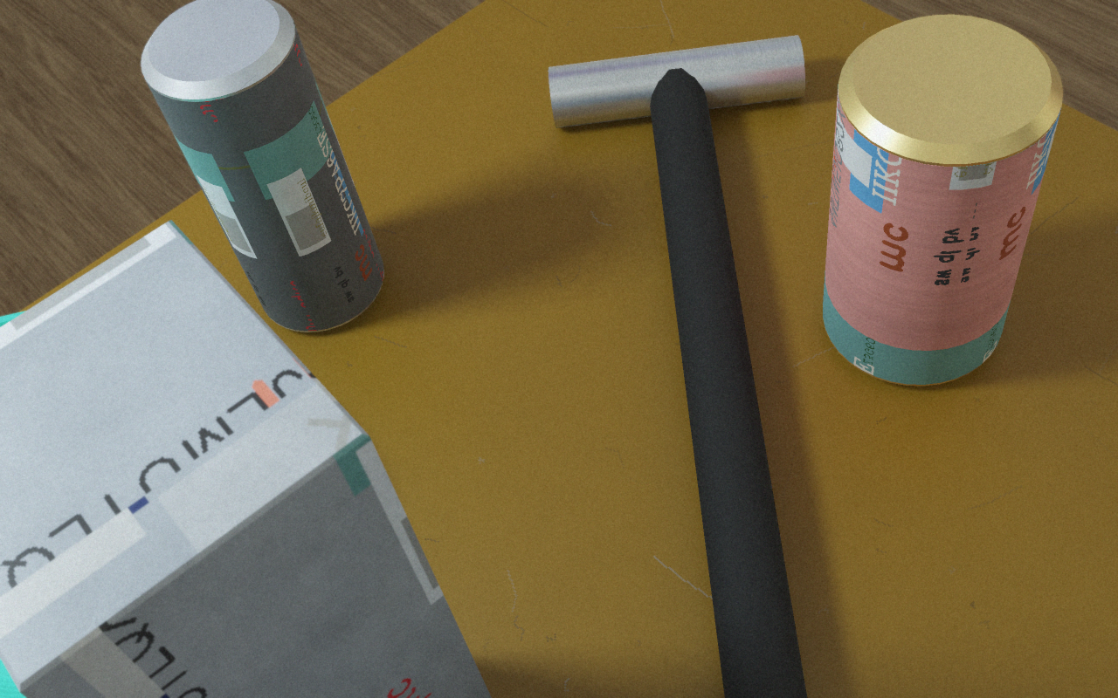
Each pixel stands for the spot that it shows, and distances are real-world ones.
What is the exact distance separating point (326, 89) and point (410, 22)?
200mm

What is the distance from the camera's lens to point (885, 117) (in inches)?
14.55

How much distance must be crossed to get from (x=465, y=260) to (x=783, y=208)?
0.13m

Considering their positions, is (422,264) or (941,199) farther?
(422,264)

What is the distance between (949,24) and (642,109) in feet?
0.58

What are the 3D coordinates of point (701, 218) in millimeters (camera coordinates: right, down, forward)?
(56, -51, 484)

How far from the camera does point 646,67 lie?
53.8 cm

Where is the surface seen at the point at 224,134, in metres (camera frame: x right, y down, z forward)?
(-0.112, -0.072, 0.415)

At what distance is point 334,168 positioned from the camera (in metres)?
0.46

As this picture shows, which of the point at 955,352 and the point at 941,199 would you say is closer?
the point at 941,199

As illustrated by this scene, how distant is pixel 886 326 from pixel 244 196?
22.9cm

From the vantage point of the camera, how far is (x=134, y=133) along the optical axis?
2048mm

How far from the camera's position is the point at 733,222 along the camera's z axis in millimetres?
514

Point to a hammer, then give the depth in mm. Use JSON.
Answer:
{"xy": [712, 327], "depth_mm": 452}

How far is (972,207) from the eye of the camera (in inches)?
14.75

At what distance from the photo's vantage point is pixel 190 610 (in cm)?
20.4

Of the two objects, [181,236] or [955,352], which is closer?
[181,236]

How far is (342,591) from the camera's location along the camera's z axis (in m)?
0.23
